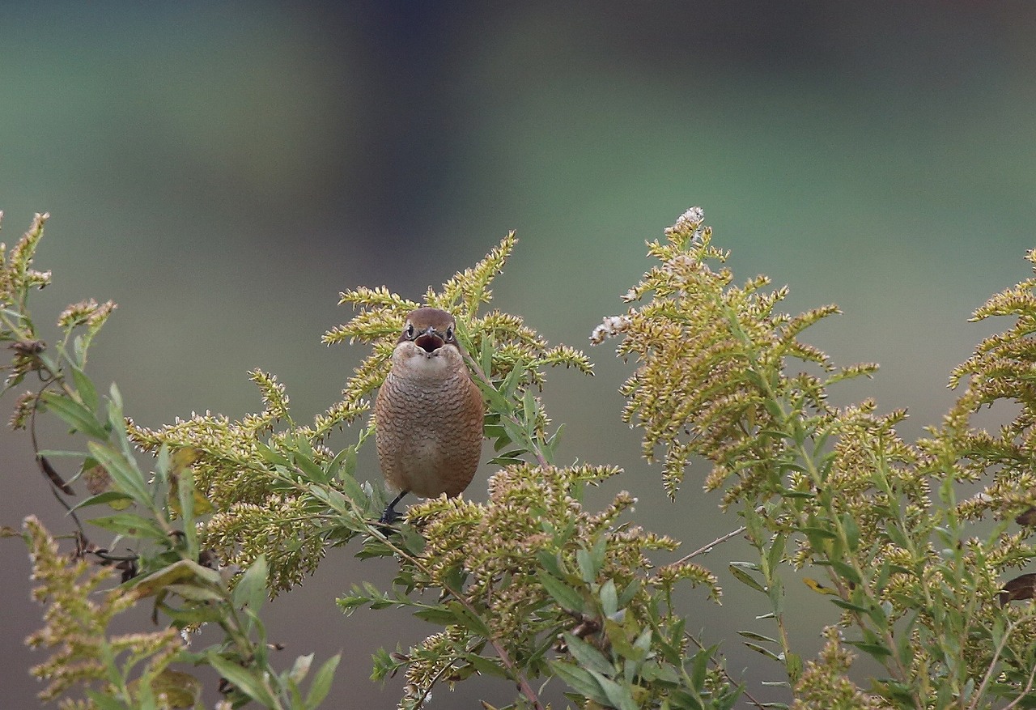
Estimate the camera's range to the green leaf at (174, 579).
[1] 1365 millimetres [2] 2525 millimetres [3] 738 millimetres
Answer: [3] 738 millimetres
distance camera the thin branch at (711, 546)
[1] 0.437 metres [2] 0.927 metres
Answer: [2] 0.927 metres
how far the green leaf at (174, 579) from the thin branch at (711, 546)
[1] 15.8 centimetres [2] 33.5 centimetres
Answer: [2] 33.5 centimetres
